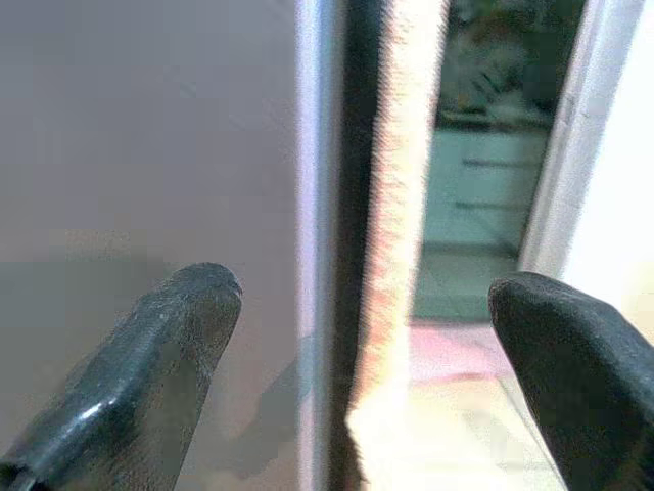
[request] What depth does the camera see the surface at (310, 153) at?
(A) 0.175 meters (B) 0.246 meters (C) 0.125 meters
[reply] (C) 0.125 meters
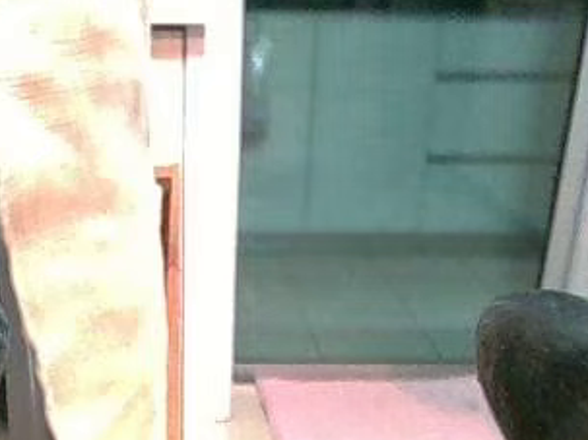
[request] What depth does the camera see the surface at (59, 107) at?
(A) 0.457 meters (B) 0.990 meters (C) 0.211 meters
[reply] (C) 0.211 meters
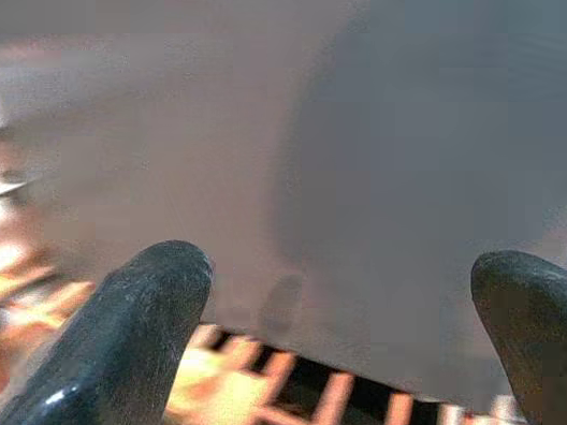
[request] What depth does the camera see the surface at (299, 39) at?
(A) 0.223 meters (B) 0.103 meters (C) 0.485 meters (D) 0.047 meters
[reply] (A) 0.223 meters
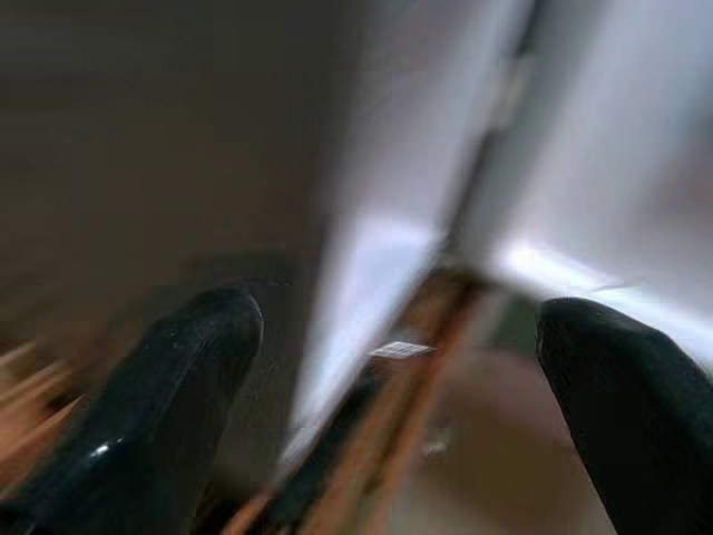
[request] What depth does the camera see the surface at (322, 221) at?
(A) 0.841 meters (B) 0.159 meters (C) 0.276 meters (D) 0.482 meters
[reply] (B) 0.159 meters
